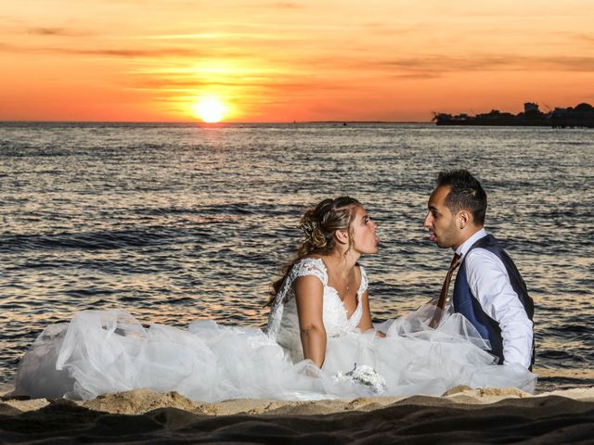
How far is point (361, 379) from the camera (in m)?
5.832
